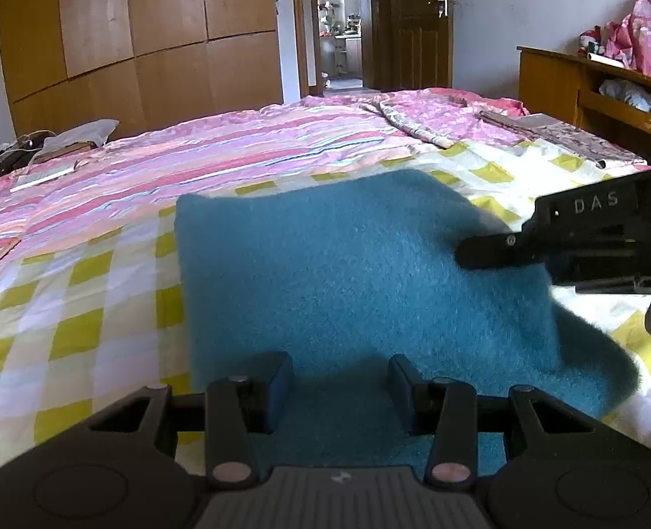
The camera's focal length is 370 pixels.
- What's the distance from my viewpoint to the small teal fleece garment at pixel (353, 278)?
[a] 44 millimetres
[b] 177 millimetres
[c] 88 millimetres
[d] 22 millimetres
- [b]
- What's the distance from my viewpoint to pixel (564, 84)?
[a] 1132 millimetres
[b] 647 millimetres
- [a]
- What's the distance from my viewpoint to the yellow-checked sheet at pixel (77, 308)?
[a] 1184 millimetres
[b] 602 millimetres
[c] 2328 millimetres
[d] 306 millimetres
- [d]
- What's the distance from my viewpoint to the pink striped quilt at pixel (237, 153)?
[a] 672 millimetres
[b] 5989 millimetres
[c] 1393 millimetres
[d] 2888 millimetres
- [a]
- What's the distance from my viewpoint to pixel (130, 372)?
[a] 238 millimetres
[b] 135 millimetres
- [a]
